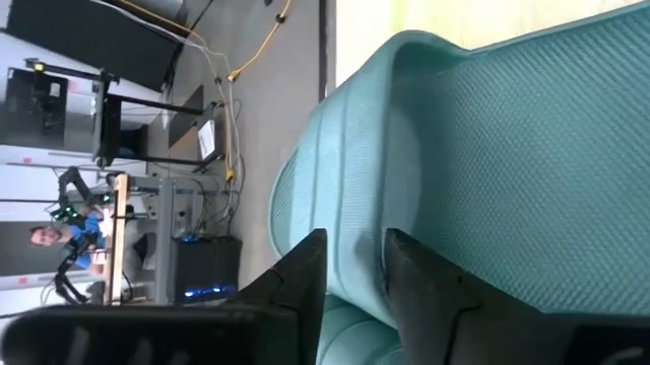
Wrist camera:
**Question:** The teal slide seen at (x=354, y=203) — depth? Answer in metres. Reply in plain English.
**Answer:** Roughly 0.11 metres.

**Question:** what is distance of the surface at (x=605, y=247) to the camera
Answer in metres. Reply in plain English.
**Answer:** The surface at (x=605, y=247) sits about 0.09 metres away.

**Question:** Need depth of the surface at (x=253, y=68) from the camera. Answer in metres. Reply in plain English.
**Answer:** Roughly 2.54 metres from the viewpoint.

